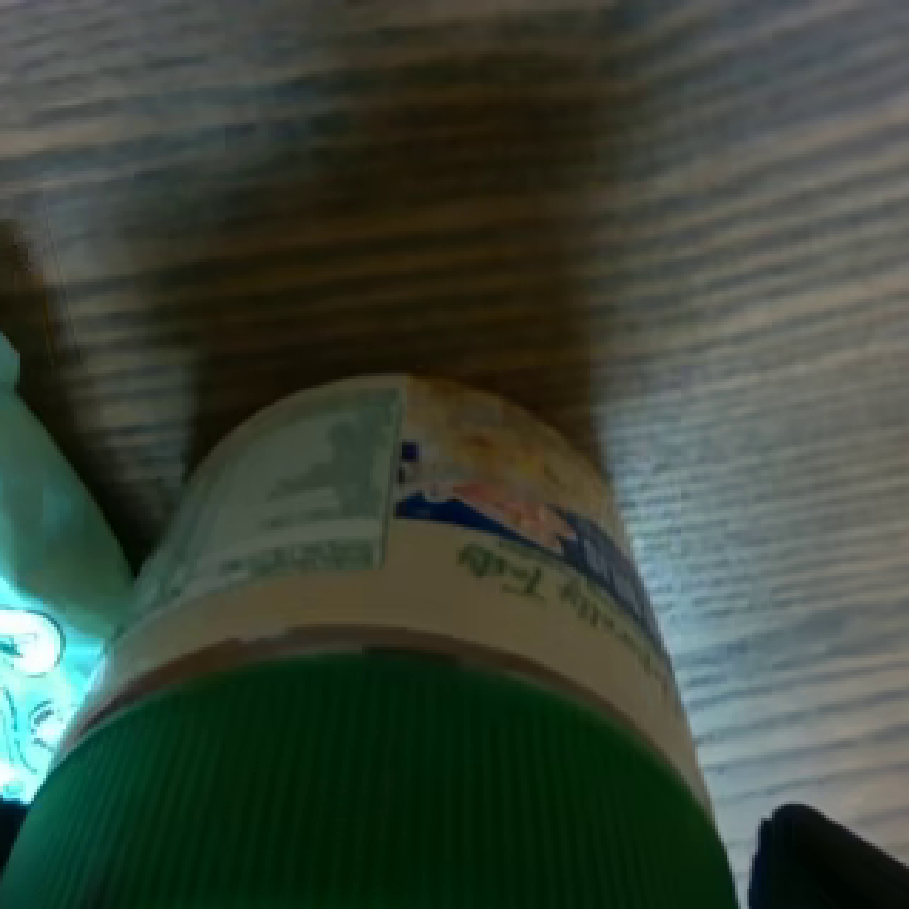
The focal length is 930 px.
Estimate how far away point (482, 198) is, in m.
0.113
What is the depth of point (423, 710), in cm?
6.9
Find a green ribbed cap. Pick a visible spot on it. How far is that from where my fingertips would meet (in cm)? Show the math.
Where the fingertips would meet: at (397, 848), depth ≈ 9.5 cm
Green ribbed cap: at (354, 839), depth ≈ 6.0 cm
Ahead = object depth - fingertip depth = 6.0 - 9.5 = -3.5 cm
Right of the fingertips ≈ -0.3 cm
Down from the fingertips ≈ -1.3 cm
Total distance = √(ahead² + right² + down²) = √((-3.5)² + (-0.3)² + (-1.3)²) = 3.7 cm
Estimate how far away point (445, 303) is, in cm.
12.1
